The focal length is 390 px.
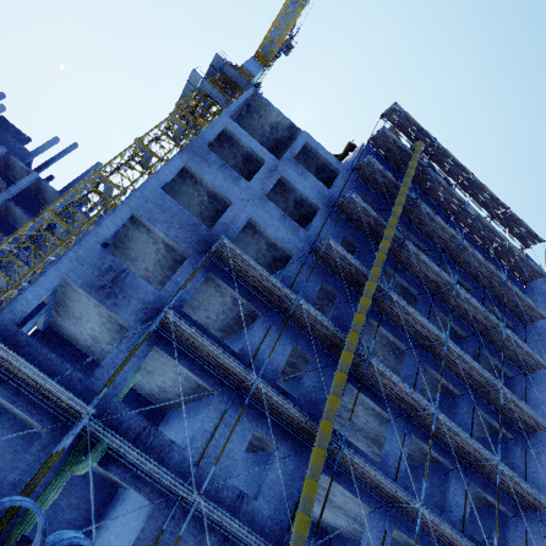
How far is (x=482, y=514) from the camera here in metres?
22.0

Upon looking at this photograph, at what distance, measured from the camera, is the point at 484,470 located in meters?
19.8

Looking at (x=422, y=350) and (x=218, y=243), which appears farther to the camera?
(x=422, y=350)

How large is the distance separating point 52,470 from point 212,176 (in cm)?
1338

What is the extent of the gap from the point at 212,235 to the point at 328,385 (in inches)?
329

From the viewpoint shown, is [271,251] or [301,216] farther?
[301,216]

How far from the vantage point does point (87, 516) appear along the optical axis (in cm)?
1763

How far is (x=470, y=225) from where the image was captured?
2901 cm

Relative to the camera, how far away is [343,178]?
2450 cm

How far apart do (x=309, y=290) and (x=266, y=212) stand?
4494 mm

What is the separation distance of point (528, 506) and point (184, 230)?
2109cm

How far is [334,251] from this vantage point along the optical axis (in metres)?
18.6

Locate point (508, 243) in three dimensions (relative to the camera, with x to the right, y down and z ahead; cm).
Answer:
(1644, -218, 2860)

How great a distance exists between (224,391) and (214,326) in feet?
20.4

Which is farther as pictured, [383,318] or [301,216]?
[301,216]

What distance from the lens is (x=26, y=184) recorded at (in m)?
37.7

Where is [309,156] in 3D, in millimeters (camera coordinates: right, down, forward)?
(2273, -7634, 25319)

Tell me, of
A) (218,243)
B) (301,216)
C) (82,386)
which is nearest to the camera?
(82,386)

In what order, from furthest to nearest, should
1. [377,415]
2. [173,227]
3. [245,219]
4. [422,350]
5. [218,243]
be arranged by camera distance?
[422,350] > [377,415] > [245,219] > [173,227] > [218,243]

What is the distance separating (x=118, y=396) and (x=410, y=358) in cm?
1472

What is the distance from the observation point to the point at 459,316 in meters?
24.5

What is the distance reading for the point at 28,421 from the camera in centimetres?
1650

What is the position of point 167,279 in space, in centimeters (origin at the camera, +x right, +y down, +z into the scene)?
(-540, 31, 1950)
